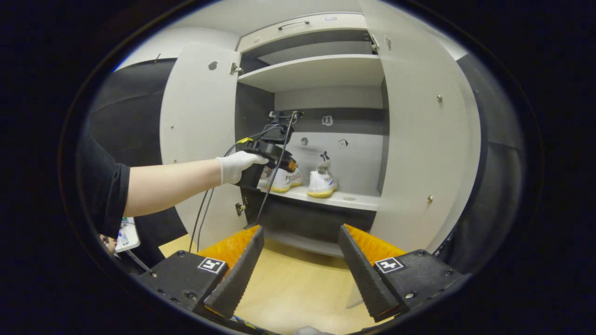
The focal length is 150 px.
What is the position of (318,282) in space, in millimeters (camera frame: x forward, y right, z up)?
(369, 67, -435)

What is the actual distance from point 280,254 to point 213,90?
0.72 m

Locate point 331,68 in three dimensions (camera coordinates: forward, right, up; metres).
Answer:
(0.341, 0.098, 0.356)

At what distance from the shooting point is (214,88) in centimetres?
33.3

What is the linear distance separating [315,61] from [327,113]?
0.29m

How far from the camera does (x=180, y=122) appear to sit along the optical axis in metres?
0.27

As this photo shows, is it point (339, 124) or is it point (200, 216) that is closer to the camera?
point (200, 216)

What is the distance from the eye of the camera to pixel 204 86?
298 millimetres

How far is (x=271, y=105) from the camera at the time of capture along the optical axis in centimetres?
63.4

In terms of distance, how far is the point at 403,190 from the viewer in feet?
0.66

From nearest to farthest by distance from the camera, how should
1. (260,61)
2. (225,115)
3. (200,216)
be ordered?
(200,216) → (225,115) → (260,61)

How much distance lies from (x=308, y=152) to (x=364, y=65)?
0.47 metres

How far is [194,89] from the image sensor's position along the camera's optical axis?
10.69 inches

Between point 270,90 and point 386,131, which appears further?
point 270,90

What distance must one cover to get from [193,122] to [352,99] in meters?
0.57

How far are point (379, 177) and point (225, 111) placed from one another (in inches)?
24.63

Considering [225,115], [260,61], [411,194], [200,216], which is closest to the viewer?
[411,194]

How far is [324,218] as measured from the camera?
611 mm

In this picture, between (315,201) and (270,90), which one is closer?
(315,201)

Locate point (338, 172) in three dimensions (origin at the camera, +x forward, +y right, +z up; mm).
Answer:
(624, 168, -6)

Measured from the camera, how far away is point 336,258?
0.48m

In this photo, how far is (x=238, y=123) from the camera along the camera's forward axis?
1.550ft

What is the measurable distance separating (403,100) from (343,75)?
12.12 inches
